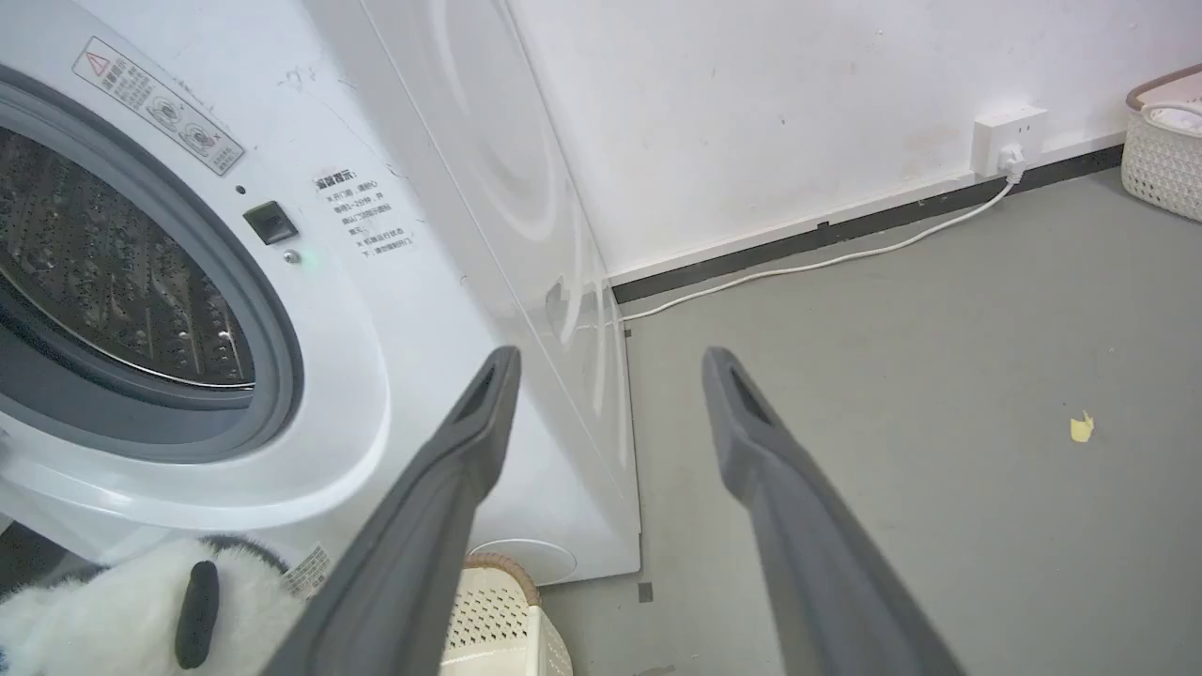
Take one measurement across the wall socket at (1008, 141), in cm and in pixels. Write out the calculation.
Real size ≈ 10.5 cm
Endpoints: (973, 141), (1043, 141)
Size in the image = 1043 − 973 = 70 px
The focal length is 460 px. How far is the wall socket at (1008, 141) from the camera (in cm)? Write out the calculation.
Distance from the camera = focal length × real size / size in the image = 460 × 10.5 / 70 = 69.0 cm
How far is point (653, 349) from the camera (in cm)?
80.5
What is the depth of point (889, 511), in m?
0.485
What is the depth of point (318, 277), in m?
0.285
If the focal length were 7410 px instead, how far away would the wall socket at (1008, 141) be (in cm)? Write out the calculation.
Distance from the camera = focal length × real size / size in the image = 7410 × 10.5 / 70 = 1111.5 cm
